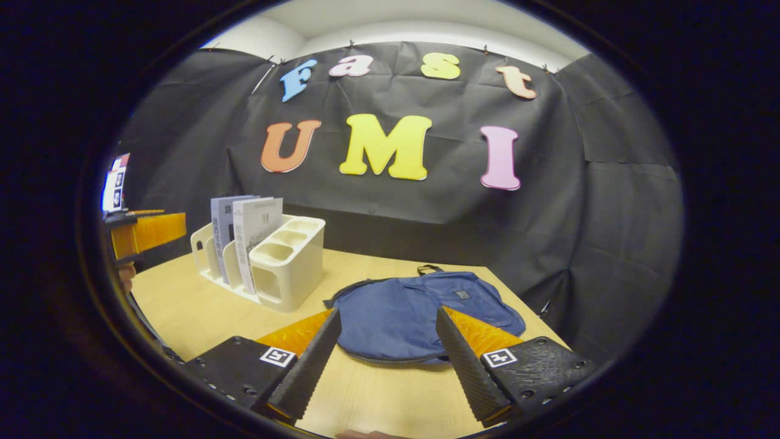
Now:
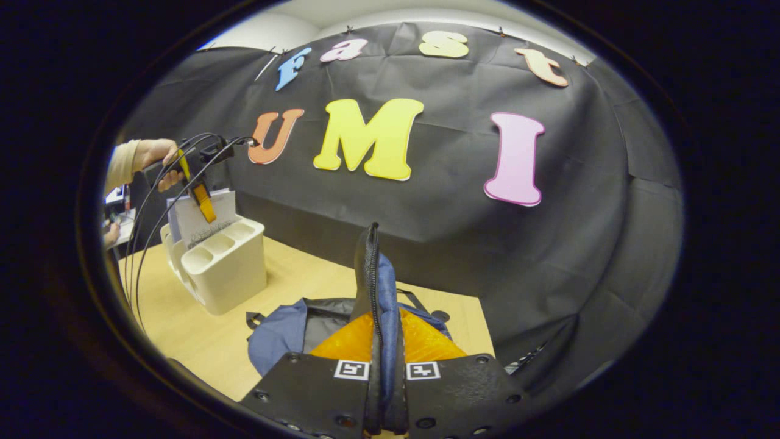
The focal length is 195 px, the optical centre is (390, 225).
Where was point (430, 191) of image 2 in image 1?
[443, 186]
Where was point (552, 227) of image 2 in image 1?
[531, 204]
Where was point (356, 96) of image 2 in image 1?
[374, 112]
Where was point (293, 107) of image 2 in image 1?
[307, 118]
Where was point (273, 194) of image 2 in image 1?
[297, 199]
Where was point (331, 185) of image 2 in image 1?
[359, 187]
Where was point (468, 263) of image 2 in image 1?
[476, 237]
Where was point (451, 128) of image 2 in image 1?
[452, 139]
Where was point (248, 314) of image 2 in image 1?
[326, 302]
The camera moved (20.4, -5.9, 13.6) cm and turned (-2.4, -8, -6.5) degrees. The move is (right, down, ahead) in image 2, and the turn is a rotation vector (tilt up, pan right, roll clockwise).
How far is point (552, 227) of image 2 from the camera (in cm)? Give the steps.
In image 1: (531, 204)
Lens distortion: too large to triangulate
Depth by eye ≈ 42.5 cm
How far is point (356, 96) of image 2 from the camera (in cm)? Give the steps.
In image 1: (374, 112)
Lens distortion: too large to triangulate
Depth by eye ≈ 54.1 cm
